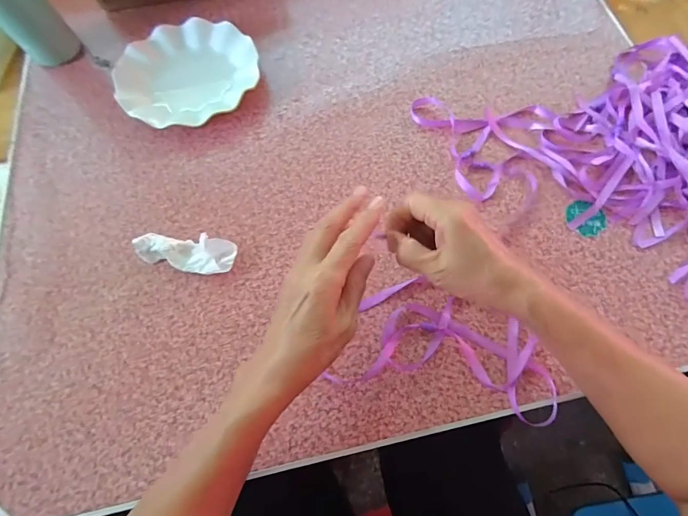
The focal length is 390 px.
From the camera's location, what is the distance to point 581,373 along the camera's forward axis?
12.12 inches

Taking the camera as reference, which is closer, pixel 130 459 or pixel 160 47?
pixel 130 459

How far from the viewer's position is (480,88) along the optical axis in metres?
0.50

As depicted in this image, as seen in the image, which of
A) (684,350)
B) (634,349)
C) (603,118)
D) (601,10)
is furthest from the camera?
(601,10)

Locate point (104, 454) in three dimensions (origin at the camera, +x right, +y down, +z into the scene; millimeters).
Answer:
(-218, 182, 385)

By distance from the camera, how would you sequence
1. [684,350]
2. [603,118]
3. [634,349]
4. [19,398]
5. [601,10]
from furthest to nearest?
[601,10] > [603,118] > [19,398] > [684,350] > [634,349]

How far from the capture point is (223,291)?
0.43 metres

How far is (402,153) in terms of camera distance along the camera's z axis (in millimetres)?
478

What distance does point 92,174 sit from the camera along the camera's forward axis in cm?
50.3

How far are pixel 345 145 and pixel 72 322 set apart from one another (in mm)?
355

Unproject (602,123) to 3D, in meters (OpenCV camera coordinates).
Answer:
(0.320, -0.166, 0.449)

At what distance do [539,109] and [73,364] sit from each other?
60.2 centimetres

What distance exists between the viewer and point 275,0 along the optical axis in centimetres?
60.1

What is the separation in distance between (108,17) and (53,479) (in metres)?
0.61

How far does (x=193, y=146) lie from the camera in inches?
20.04

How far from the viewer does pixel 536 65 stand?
1.656ft

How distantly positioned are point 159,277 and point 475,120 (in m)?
0.41

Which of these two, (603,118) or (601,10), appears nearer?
(603,118)

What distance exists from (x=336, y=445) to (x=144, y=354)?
8.46 inches

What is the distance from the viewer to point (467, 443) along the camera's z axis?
0.44 metres

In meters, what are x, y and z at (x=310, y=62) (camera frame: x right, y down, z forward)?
(-0.044, -0.272, 0.549)

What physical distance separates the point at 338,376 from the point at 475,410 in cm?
13.5

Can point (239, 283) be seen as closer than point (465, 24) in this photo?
Yes
